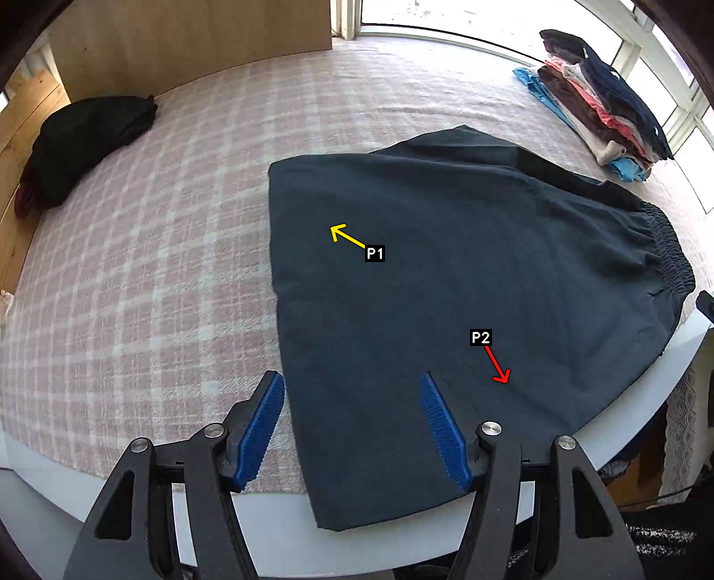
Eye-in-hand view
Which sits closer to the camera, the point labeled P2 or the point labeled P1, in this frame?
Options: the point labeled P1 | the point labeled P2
the point labeled P2
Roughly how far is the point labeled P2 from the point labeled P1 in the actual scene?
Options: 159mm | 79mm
159mm
